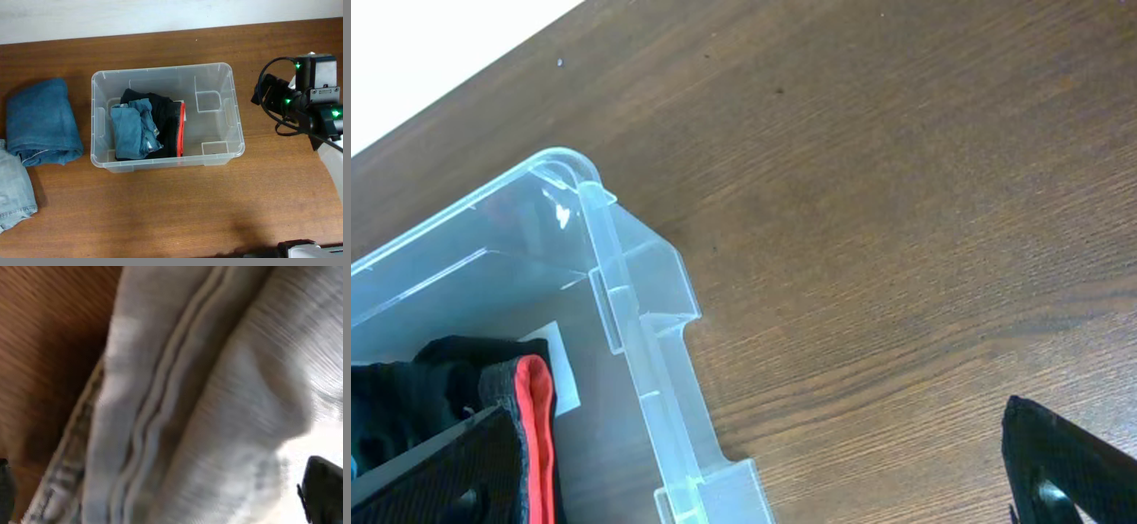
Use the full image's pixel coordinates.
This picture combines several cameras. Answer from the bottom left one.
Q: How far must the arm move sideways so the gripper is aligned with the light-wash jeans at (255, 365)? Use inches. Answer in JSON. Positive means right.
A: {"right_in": 1}
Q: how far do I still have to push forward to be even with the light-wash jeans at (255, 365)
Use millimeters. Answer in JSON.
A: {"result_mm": 5}
